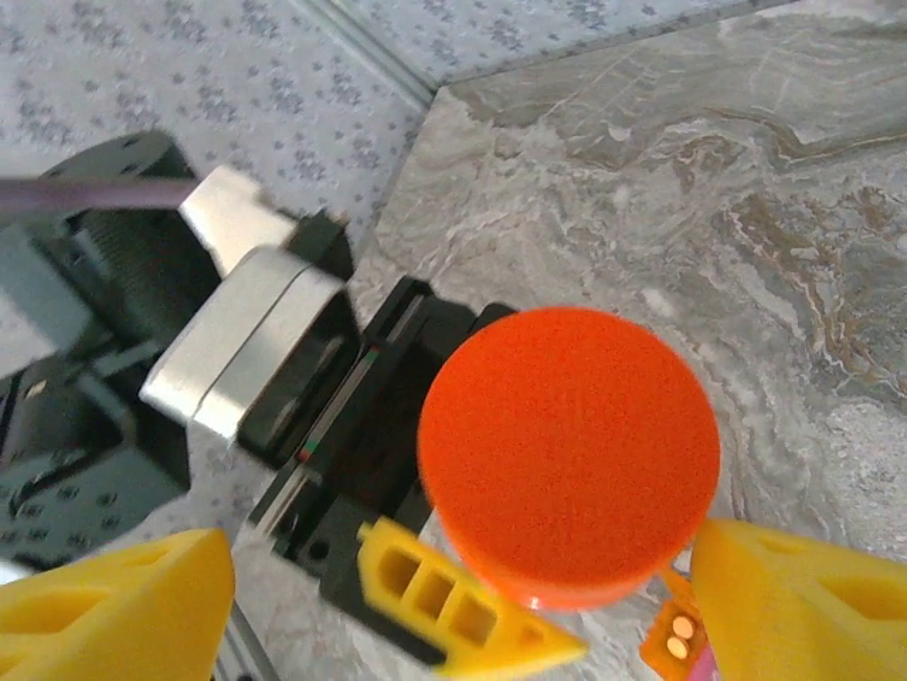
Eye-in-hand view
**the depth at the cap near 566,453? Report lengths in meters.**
0.09 m.

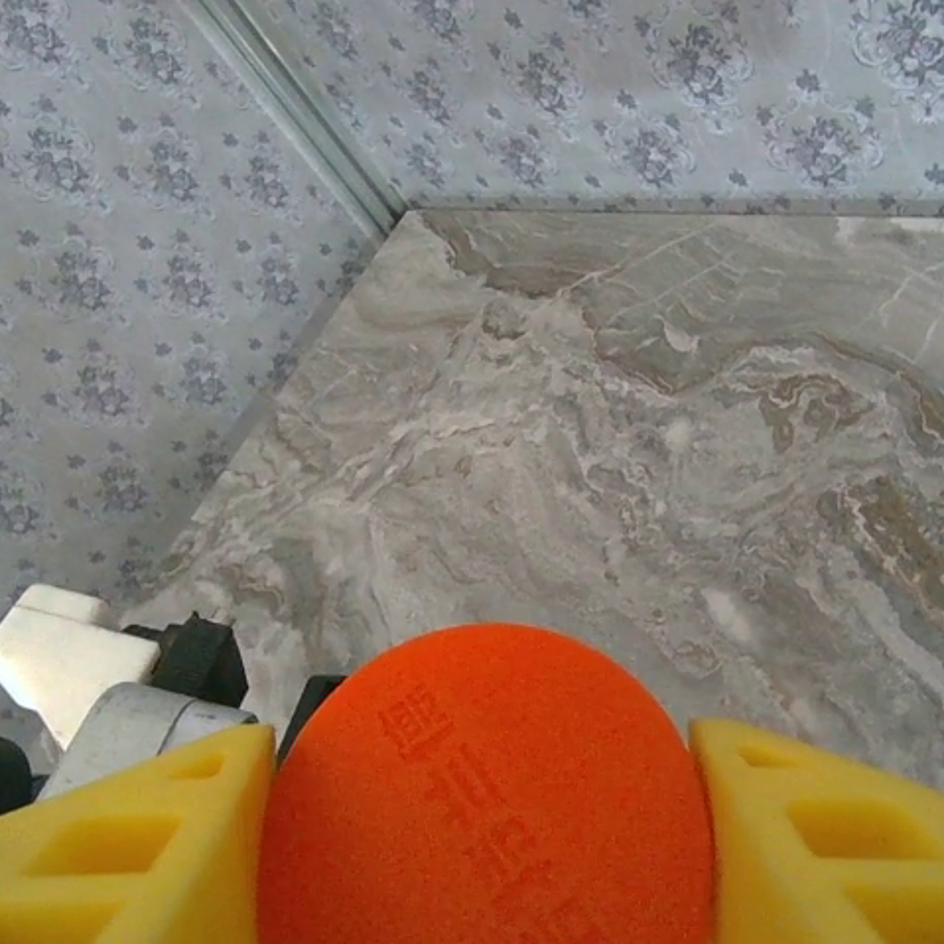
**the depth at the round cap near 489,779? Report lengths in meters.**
0.08 m.

